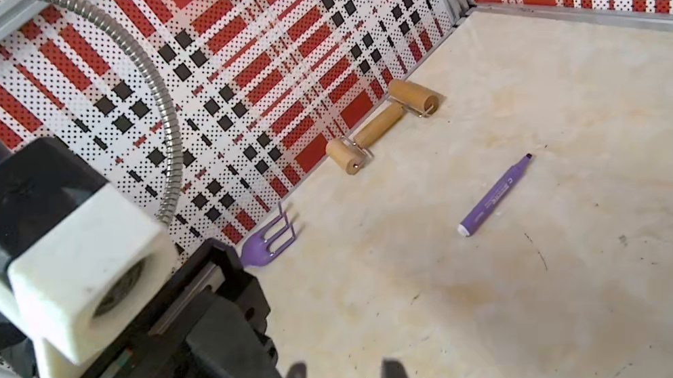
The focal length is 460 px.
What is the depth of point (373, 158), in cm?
69.4
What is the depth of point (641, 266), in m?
0.401
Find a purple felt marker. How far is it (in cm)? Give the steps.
Pixel: (512, 175)
Edges: (462, 234), (530, 153)
Apparent size = √((530 − 462)² + (234 − 153)²) = 106 px
Actual size ≈ 12.4 cm
Depth = focal length × actual size ÷ apparent size = 460 × 12.4 ÷ 106 = 53.8 cm
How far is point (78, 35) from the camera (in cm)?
60.0
